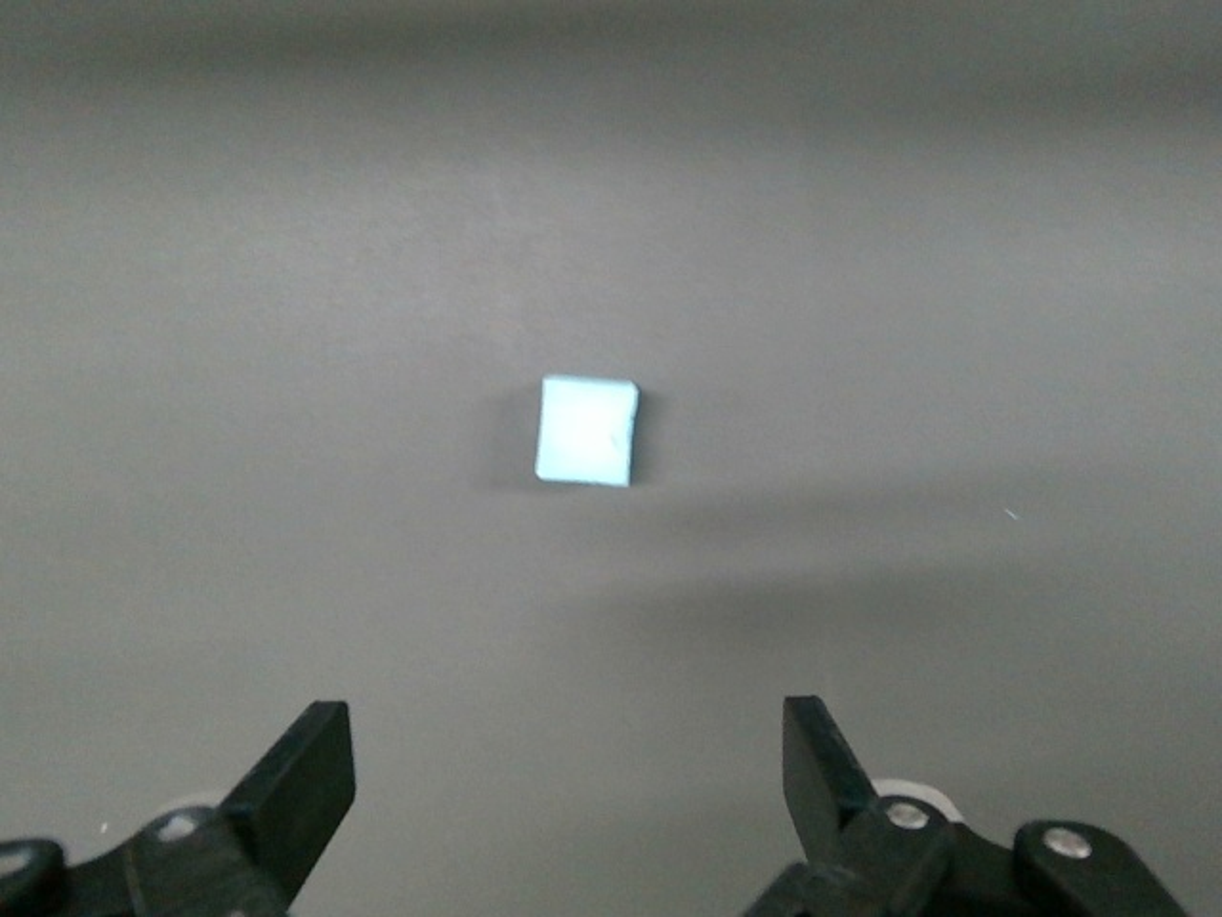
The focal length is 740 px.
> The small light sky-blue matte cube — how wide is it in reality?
~5.7 cm
